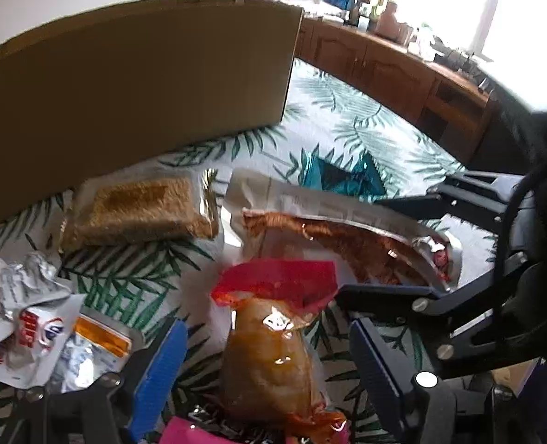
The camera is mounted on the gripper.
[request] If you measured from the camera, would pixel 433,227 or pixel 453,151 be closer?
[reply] Of pixel 453,151 and pixel 433,227, the one nearer the lens is pixel 433,227.
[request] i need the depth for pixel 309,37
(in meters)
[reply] From the lens, pixel 309,37 is about 1.446 m away.
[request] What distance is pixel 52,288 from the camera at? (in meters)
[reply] The distance between the lens and pixel 52,288 is 0.116 m.
